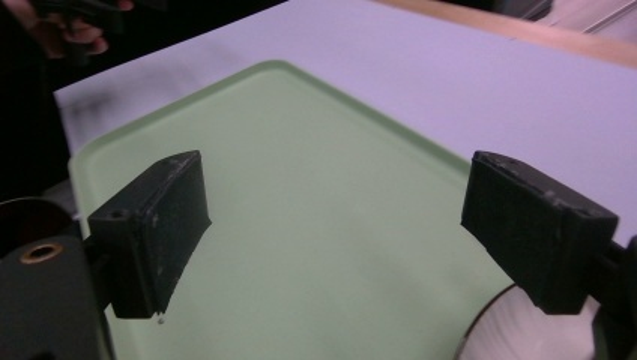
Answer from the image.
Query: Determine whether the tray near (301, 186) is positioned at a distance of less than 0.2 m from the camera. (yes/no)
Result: No
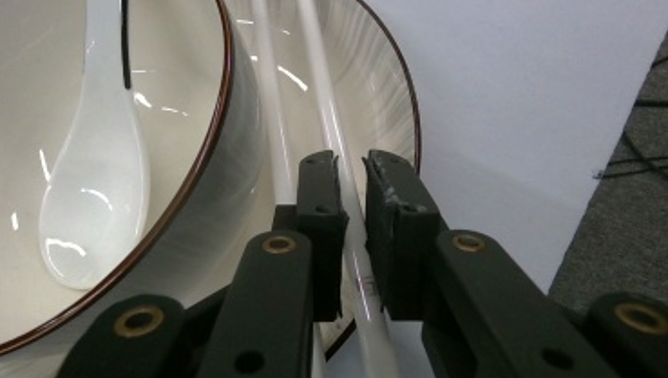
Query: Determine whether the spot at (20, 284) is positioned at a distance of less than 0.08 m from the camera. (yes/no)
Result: No
